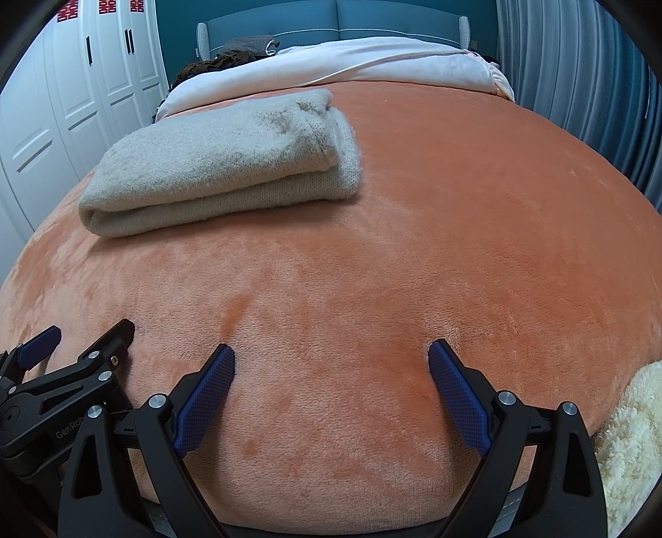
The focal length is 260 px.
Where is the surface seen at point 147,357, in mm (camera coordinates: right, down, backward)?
(-89, 38, -95)

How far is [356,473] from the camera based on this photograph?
0.07 meters

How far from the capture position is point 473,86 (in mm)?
875

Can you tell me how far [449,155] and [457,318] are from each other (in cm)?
20.4

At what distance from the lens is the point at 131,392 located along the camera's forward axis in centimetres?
8.3

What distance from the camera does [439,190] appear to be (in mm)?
177

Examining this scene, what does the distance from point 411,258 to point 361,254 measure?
0.087ft

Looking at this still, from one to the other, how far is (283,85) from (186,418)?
1035 mm

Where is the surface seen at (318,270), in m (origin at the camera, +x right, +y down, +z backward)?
(-0.007, -0.003, -0.127)

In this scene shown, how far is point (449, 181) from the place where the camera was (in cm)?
18.9

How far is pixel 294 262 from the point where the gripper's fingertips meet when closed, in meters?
0.05

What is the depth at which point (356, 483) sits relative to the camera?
6.6 centimetres

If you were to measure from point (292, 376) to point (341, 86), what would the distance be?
2.733 feet

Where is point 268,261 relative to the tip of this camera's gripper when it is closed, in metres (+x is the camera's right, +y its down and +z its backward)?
(-0.035, -0.045, -0.003)

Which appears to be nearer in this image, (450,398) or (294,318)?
(450,398)

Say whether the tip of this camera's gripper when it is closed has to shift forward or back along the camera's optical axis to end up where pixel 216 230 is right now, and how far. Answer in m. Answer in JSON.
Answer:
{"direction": "forward", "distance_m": 0.025}

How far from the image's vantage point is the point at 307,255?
134mm

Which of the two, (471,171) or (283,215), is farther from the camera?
(471,171)

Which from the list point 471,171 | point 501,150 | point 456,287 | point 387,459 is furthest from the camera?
point 501,150

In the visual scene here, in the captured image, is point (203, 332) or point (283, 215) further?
point (283, 215)

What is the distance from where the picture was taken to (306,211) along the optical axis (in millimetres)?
162

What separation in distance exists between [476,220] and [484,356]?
10.0 cm

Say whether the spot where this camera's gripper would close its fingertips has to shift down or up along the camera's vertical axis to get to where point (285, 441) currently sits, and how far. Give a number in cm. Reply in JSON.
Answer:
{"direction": "down", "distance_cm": 2.2}

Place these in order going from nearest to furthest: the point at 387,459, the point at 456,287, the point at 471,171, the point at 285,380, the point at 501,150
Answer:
1. the point at 387,459
2. the point at 285,380
3. the point at 456,287
4. the point at 471,171
5. the point at 501,150

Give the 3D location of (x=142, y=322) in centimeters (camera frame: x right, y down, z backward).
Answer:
(-10.1, 2.4, -10.7)

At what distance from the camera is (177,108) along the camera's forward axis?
2.372 feet

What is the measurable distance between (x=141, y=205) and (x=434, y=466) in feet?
0.74
